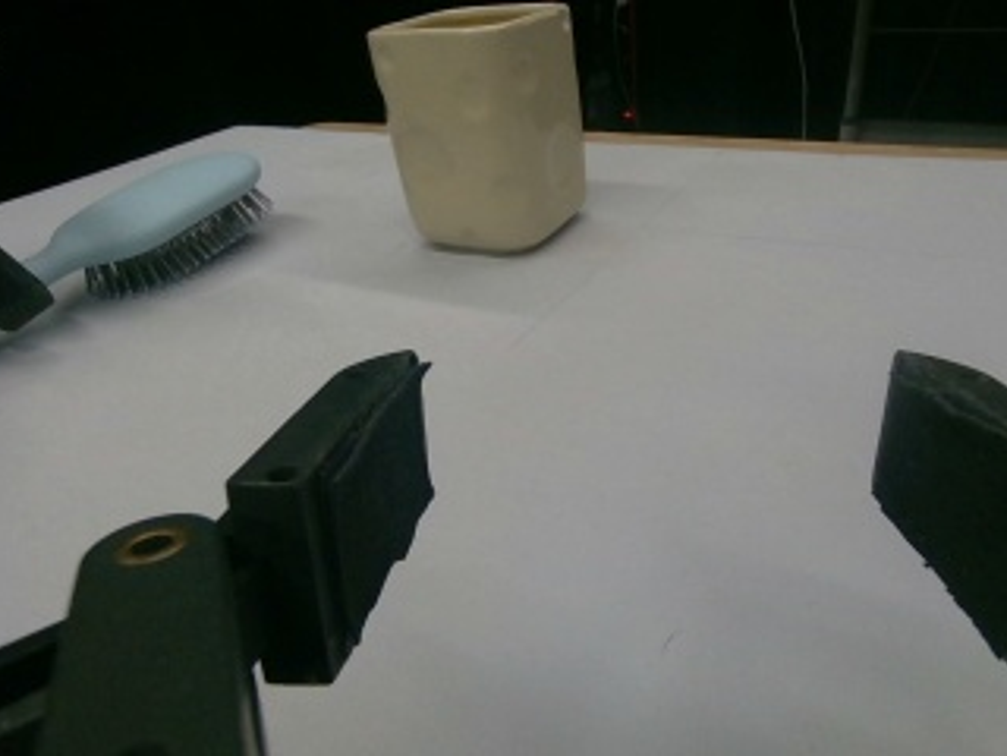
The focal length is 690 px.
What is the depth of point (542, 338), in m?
0.282
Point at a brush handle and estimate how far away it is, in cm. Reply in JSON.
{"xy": [146, 212], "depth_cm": 35.5}
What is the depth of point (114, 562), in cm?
6.1
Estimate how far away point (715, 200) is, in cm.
40.0
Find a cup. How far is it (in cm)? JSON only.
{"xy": [473, 64], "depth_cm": 29.7}
